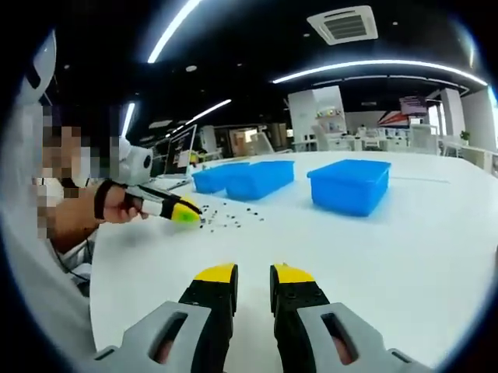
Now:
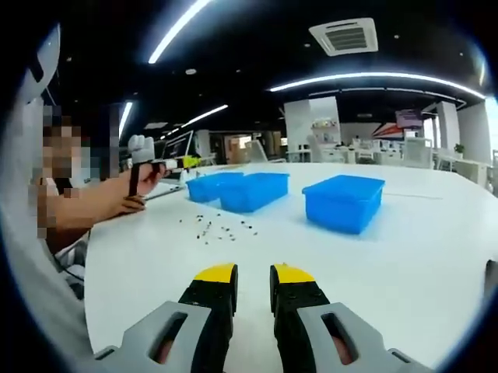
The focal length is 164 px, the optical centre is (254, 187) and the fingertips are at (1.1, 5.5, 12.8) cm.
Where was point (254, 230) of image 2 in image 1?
[260, 216]
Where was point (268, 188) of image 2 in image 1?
[273, 176]
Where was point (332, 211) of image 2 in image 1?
[338, 194]
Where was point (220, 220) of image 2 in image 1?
[226, 208]
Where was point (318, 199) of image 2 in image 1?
[324, 183]
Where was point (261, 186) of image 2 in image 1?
[267, 174]
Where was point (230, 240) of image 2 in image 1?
[236, 227]
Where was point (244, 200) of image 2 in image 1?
[250, 189]
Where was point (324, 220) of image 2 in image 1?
[331, 204]
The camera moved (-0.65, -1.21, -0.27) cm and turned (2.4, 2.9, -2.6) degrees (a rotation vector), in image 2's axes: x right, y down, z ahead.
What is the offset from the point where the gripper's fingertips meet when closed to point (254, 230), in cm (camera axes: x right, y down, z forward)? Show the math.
Same point in image 1: (260, 216)
Lens distortion: small
Without the rotation = (260, 216) rotated by (-2.4, -2.9, 2.6) degrees = (250, 223)
Parallax in y = 223 − 230 = -7 px, too small to triangulate
Depth ≈ 26.7 cm
Right of the camera ≈ 0.0 cm
Down from the camera ≈ 7.2 cm
Offset = (right, down, depth) − fingertips = (0.0, 7.2, 26.7) − (1.1, 5.5, 12.8) = (-1.1, 1.7, 13.9) cm
Would closing now pinch that exact spot? no
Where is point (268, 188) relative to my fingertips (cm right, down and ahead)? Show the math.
Same point in image 1: (273, 176)
Lens distortion: small
Without the rotation = (273, 176) rotated by (-2.4, -2.9, 2.6) degrees = (265, 184)
Parallax in y = 184 − 188 = -4 px, too small to triangulate
Depth ≈ 38.1 cm
Right of the camera = (x − centre x) × depth ÷ focal length = (268 − 254) × 38.1 ÷ 164 = 3.3 cm
Down from the camera = (y − centre y) × depth ÷ focal length = (188 − 187) × 38.1 ÷ 164 = 0.2 cm
Offset = (right, down, depth) − fingertips = (3.3, 0.2, 38.1) − (1.1, 5.5, 12.8) = (2.2, -5.3, 25.3) cm
Would closing now pinch that exact spot? no
